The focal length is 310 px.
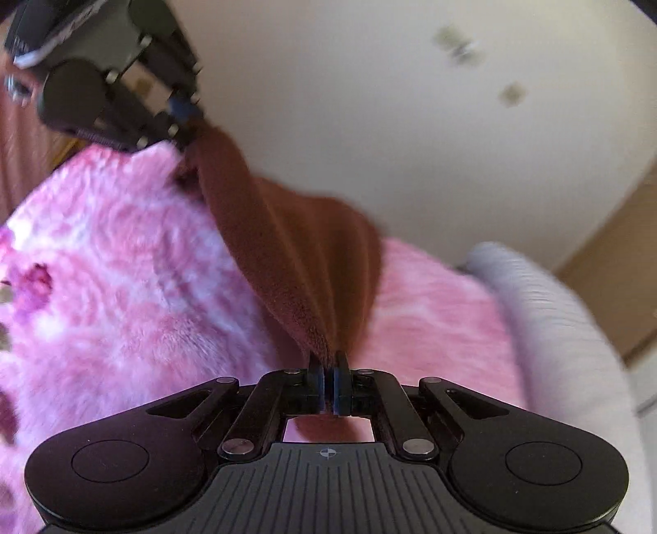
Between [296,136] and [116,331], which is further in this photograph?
[296,136]

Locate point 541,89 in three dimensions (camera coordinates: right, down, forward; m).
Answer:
(0.916, -0.854, 0.893)

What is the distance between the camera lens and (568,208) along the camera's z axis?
125.2 cm

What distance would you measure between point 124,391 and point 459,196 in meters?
1.476

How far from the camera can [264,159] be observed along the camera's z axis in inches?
50.11

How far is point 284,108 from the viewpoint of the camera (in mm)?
1104

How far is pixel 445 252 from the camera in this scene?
5.188 ft

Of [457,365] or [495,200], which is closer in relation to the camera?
[457,365]

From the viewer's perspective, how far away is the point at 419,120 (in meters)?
1.110

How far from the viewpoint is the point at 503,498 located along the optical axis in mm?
37

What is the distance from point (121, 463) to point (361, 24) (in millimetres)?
1297

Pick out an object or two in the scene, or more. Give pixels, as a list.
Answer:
- blanket (123,287)
- garment (295,254)

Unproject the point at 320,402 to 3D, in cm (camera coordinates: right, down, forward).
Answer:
(-0.4, 3.9, 9.6)

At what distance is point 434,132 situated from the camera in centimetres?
113.5

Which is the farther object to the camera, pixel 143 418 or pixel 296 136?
pixel 296 136

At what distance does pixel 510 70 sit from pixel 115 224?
1.417 metres

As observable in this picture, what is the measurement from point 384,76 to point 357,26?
23.8 centimetres

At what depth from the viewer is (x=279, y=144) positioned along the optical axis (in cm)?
122.4
